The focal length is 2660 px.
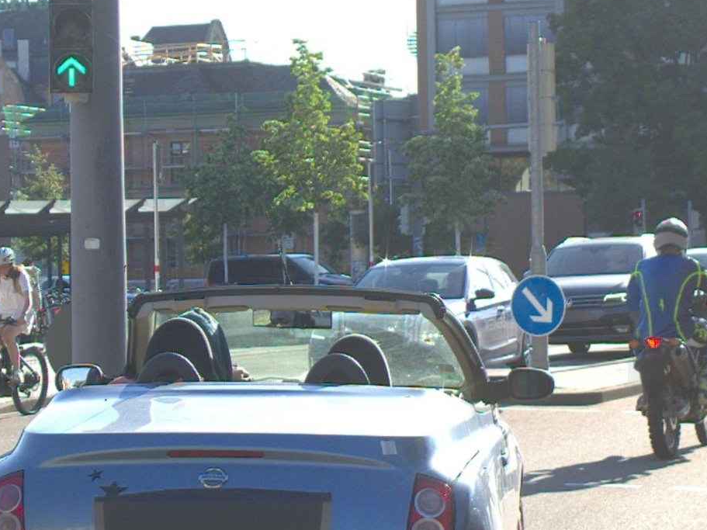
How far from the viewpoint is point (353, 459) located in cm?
775

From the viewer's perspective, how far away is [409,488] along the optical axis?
25.5 feet

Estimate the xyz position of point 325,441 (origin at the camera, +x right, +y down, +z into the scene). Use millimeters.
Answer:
(-81, 518, 7831)

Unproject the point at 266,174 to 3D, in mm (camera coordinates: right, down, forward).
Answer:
(-2084, -2153, 63938)

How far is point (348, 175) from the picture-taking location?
54352 mm

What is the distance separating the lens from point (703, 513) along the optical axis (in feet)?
51.8

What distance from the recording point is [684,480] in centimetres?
1789

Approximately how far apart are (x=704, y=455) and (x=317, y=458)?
12.4 m

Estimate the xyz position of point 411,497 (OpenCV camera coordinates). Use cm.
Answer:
(17, 68, 779)

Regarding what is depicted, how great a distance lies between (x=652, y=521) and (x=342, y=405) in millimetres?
7292

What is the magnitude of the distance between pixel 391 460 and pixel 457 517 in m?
0.25

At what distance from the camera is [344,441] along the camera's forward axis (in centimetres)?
783

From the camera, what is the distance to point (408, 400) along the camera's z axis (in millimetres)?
9059

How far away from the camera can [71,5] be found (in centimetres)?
1586

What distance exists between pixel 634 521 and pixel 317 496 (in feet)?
25.5

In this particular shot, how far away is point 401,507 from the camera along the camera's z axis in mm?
7741
